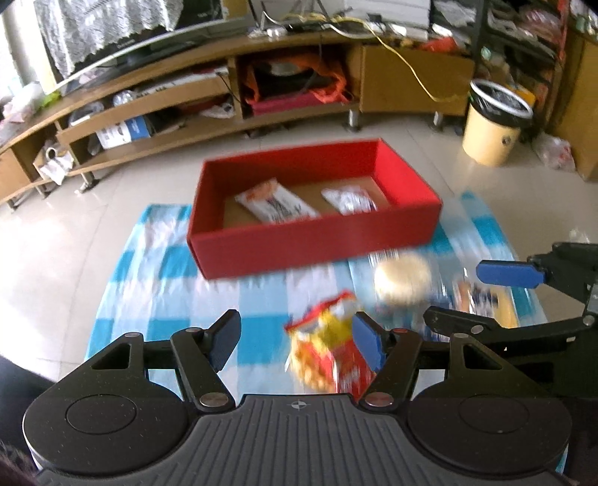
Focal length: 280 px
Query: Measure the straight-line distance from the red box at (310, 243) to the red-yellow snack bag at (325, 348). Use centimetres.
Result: 11.7 cm
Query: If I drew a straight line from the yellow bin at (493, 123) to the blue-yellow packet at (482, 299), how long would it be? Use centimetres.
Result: 81.2 cm
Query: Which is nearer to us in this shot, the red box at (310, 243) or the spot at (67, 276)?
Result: The red box at (310, 243)
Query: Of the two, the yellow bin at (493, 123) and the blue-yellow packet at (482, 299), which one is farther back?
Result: The yellow bin
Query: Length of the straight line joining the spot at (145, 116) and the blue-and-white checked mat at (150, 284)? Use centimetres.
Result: 78.2 cm
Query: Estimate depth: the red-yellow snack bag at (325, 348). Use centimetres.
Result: 20.8 cm
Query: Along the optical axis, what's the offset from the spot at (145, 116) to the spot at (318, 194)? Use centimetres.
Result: -37.4 cm
